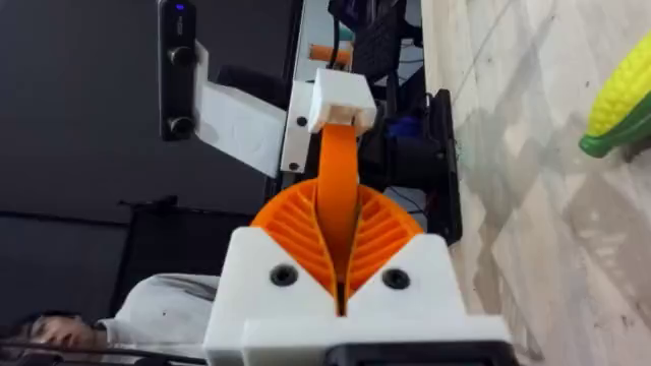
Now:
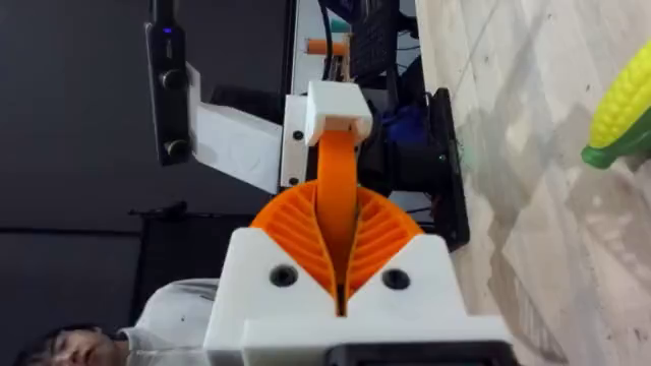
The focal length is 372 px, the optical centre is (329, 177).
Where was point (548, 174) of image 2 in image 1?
[545, 173]
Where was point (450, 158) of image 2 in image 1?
[447, 156]
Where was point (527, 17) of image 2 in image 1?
[532, 20]
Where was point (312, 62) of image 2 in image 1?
[314, 67]
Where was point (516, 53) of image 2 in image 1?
[519, 53]
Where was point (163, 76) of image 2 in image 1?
[171, 52]
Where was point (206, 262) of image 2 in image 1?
[193, 257]
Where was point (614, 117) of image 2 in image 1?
[613, 104]
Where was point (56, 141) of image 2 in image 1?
[50, 127]
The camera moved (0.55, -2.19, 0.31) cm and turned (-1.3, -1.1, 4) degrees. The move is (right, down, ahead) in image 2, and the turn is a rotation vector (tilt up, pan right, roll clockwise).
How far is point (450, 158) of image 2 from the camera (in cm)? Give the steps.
Same point in image 1: (447, 156)
Lens distortion: small
With the camera's turn undone = (447, 156) rotated by (1.3, 1.1, -4) degrees = (453, 139)
Parallax in y = 139 - 158 = -19 px
Pixels from centre = 139 - 177 = -38 px
Depth = (focal length * move down - pixels from centre * move ahead) / parallax = (372 * (-2.19) - (-38) * 0.31) / (-19) = (-814.68 - (-11.78)) / (-19) = -802.9 / (-19) = 42.3 cm
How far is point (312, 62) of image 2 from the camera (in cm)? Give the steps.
Same point in image 1: (314, 67)
Lens distortion: small
With the camera's turn undone = (314, 67) rotated by (1.3, 1.1, -4) degrees = (313, 59)
Parallax in y = 59 - 62 = -3 px, too small to triangulate
Estimated depth ≈ 279.3 cm
